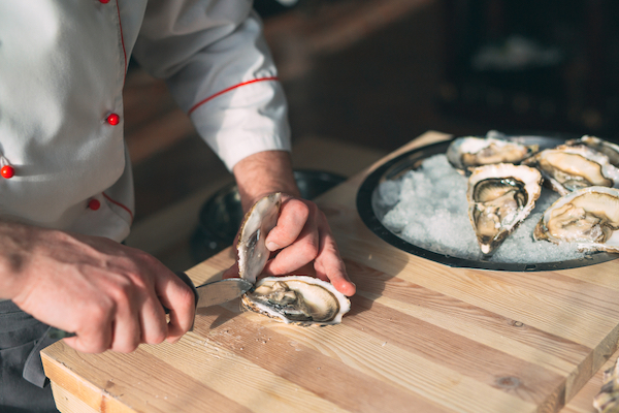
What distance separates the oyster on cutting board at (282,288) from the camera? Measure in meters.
0.758
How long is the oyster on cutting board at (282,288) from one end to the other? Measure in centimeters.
11.0
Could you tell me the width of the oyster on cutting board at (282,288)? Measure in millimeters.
62
